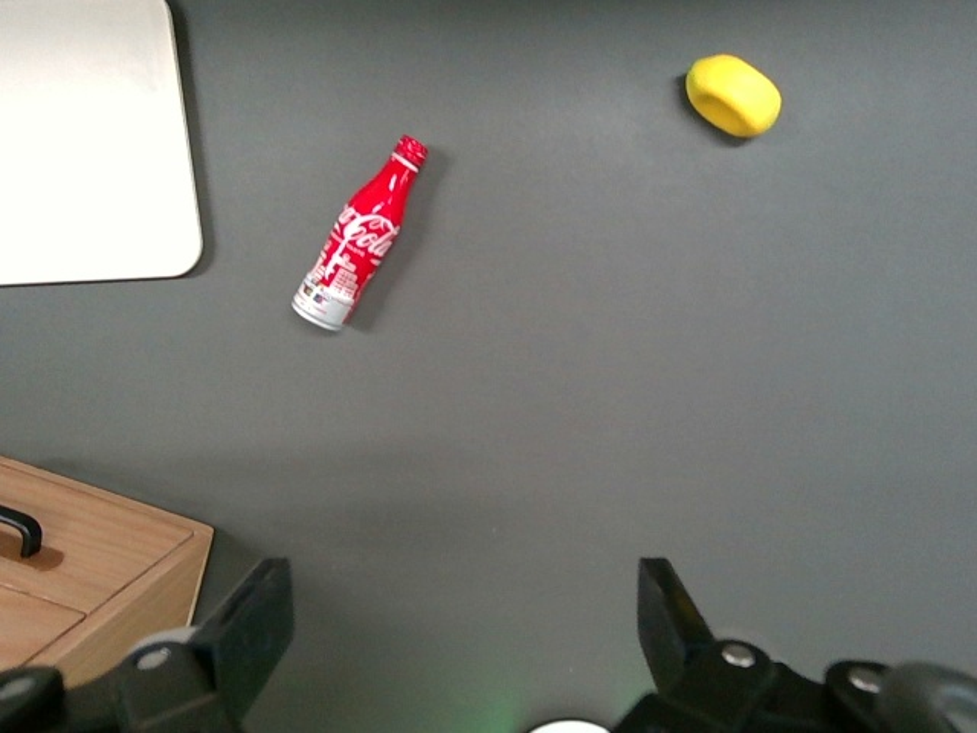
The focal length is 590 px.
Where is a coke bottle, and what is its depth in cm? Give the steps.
Pixel: (357, 237)
Endpoints: (311, 323), (417, 141)
Apparent size = sqrt((417 - 311)**2 + (323 - 141)**2) = 211 px
Physical size ~ 19.1 cm
Depth = focal length * physical size / apparent size = 590 * 19.1 / 211 = 53.4 cm
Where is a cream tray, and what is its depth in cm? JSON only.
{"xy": [84, 144], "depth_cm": 56.5}
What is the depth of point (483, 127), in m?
0.550
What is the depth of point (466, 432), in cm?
60.0
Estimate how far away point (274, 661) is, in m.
0.127
